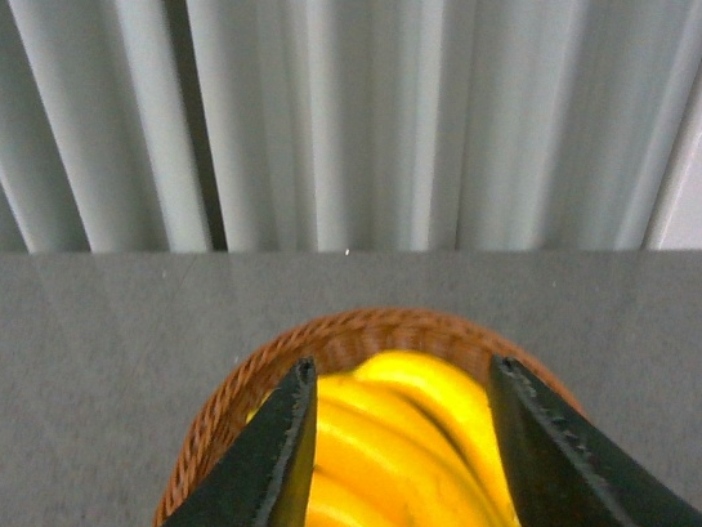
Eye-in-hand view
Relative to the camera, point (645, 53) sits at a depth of 51.7 centimetres.
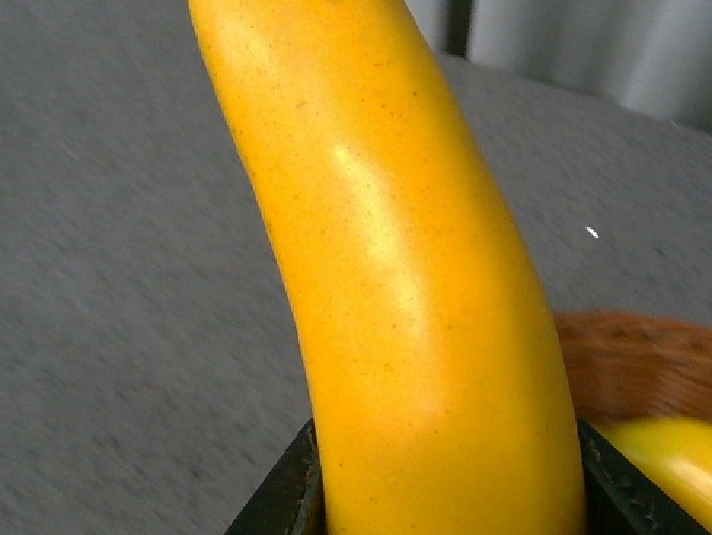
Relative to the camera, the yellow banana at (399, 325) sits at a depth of 7.4 centimetres.
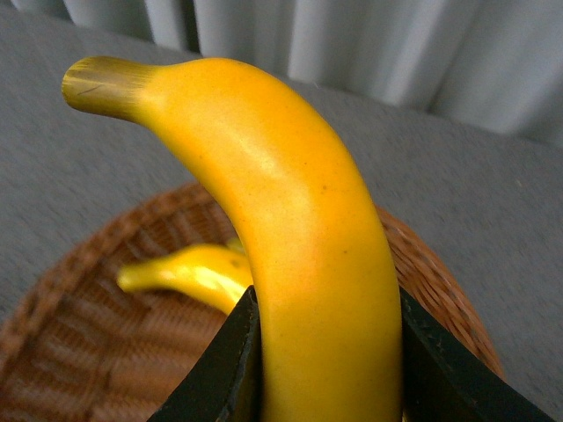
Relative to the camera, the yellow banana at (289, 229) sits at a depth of 7.7 centimetres.
